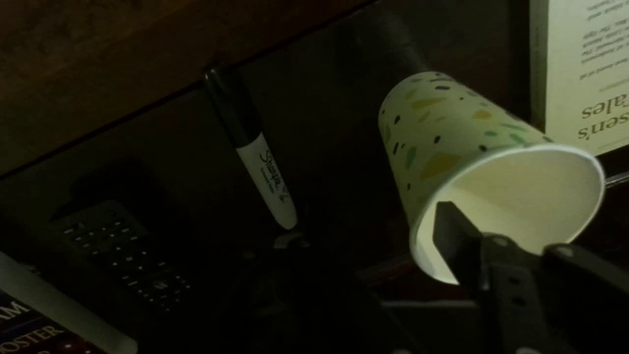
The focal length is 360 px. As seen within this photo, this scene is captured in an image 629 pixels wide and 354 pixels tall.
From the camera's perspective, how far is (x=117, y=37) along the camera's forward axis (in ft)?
0.67

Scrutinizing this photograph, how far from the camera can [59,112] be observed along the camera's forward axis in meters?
0.23

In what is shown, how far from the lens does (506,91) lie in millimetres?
244

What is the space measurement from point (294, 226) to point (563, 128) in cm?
20.9

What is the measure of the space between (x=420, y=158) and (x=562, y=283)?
0.08 m

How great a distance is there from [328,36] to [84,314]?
1.035 ft

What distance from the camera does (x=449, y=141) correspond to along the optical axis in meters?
0.16

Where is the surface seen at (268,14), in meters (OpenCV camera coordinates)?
(-0.027, -0.094, 0.205)

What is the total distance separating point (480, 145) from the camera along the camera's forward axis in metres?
0.15

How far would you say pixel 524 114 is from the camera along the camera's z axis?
0.840 feet

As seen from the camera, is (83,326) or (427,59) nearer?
(427,59)

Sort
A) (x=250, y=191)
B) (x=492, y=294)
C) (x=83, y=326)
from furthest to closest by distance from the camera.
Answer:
1. (x=83, y=326)
2. (x=250, y=191)
3. (x=492, y=294)

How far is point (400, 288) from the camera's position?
358 millimetres

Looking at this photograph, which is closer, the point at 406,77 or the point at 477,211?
the point at 477,211

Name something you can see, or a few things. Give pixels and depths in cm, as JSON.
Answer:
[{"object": "marker", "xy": [266, 171], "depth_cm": 24.9}, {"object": "dark remote", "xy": [127, 250], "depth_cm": 25.9}]

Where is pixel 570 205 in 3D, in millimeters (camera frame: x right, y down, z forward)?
(120, 12, 170)

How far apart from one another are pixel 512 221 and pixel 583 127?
0.376 feet

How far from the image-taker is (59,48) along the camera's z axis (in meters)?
0.20
